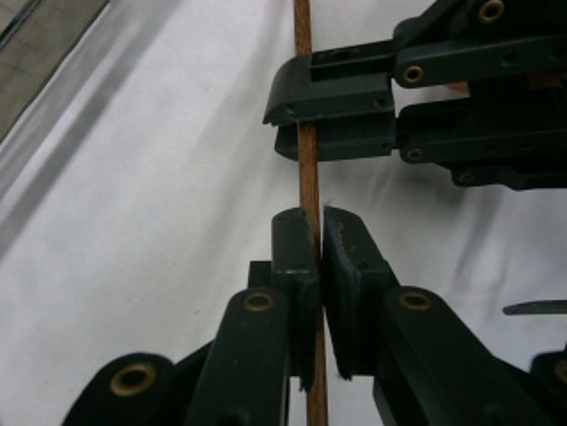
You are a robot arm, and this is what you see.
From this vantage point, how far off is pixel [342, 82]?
Roughly 11.4 cm.

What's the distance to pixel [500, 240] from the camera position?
Roughly 16.8 cm.

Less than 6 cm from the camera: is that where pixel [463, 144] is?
No.

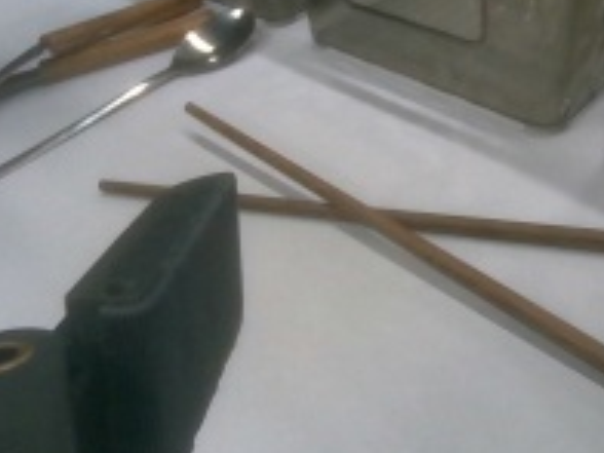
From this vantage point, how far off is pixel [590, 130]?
Roughly 26.1 cm.

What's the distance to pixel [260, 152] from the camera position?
Roughly 27.5 cm.

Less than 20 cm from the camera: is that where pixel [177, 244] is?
Yes.

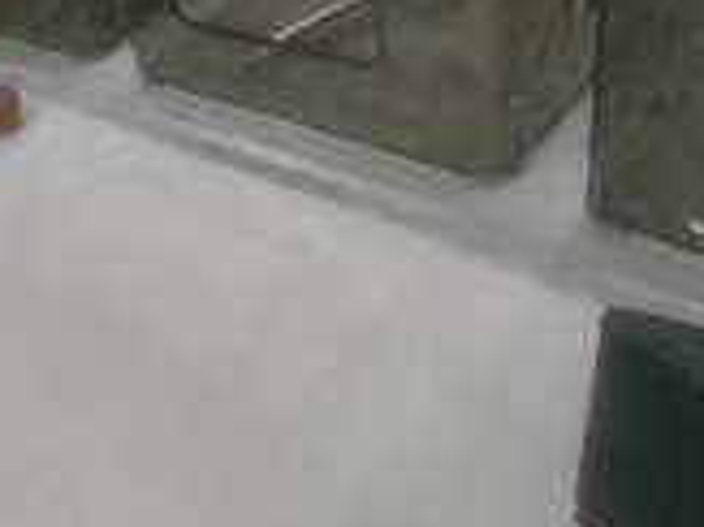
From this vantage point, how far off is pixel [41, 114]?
Roughly 33.9 cm.

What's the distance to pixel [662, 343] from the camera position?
Roughly 9.4 cm.

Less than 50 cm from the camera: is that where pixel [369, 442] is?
Yes.

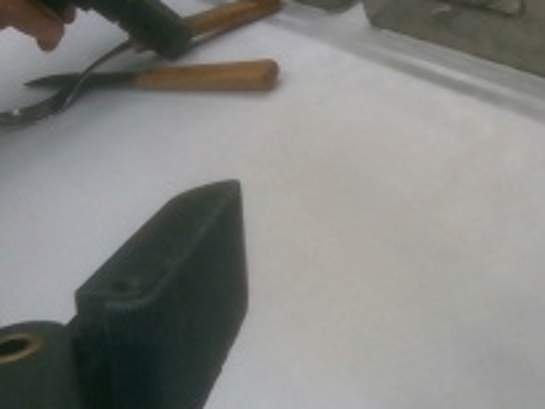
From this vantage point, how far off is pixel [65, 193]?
Roughly 32.7 cm.

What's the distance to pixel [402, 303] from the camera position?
Roughly 20.3 cm.

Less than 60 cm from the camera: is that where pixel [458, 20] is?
Yes.

